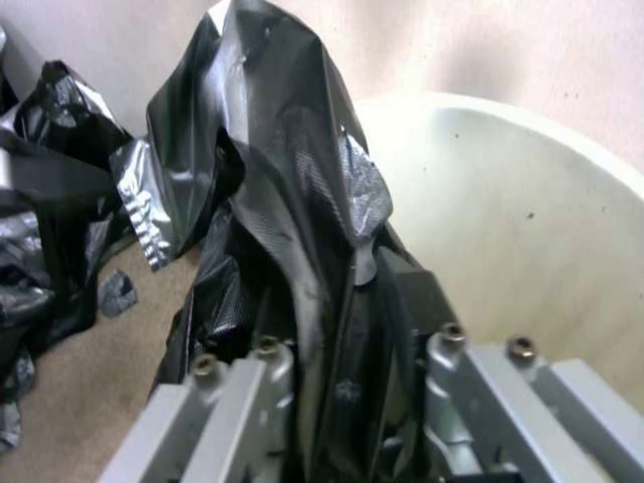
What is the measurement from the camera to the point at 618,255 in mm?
212

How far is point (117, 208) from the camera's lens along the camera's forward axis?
1.724 feet

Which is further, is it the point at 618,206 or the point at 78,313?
the point at 78,313

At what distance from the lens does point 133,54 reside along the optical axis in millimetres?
500

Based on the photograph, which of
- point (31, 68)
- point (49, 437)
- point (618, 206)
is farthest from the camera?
point (31, 68)

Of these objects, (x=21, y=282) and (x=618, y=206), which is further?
(x=21, y=282)

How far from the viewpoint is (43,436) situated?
389 mm

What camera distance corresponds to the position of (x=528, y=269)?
26.9 centimetres

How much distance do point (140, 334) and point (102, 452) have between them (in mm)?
120

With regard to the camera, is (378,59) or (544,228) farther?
(378,59)

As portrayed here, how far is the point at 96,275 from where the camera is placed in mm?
493

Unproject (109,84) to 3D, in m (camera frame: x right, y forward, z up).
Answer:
(-0.351, 0.540, 0.198)

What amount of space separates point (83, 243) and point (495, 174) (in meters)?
0.54

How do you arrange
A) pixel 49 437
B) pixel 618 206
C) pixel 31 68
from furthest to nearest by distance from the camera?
1. pixel 31 68
2. pixel 49 437
3. pixel 618 206

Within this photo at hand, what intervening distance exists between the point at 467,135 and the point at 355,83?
0.24 metres

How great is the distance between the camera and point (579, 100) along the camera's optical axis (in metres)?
0.40

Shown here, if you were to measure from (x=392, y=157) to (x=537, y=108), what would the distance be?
0.28 metres

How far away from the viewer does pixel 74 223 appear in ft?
1.48

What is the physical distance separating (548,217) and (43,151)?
1.767 ft

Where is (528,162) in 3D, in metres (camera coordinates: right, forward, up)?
(0.156, 0.242, 0.045)

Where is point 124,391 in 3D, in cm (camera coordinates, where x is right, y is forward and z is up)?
(-25.5, 42.3, -14.4)

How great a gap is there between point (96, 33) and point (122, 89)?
6.7 cm

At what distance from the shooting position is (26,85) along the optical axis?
1.873 feet
